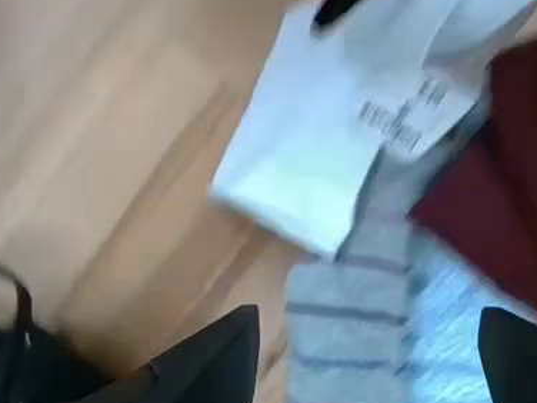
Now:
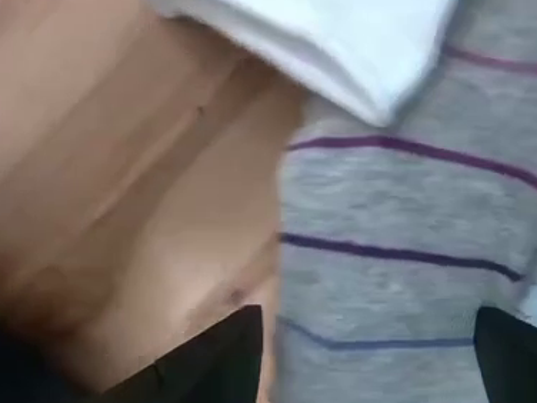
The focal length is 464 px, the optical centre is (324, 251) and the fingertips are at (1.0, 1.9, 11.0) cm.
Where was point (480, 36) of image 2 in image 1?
[369, 208]
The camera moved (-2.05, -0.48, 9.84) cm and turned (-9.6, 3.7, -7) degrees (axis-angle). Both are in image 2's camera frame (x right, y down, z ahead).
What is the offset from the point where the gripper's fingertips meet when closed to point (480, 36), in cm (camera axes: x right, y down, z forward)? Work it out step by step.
In image 1: (369, 208)
Lens distortion: small
With the camera's turn undone = (369, 208) rotated by (9.6, -3.7, 7) degrees = (350, 132)
Disparity in x = 350 − 480 = -130 px
Pixels from centre = 350 − 324 = 26 px
Depth = (focal length × move right − pixels from centre × move ahead) / disparity = (464 × (-2.05) − 26 × 9.84) / (-130) = (-951.2 − 255.84) / (-130) = -1207.04 / (-130) = 9.3 cm
Right of the camera = (x − centre x) × depth / focal length = (480 − 324) × 9.3 / 464 = 3.1 cm
Down from the camera = (y − centre y) × depth / focal length = (36 − 251) × 9.3 / 464 = -4.3 cm
Offset = (right, down, depth) − fingertips = (3.1, -4.3, 9.3) − (1.0, 1.9, 11.0) = (2.1, -6.2, -1.7) cm
Between the fingers? no
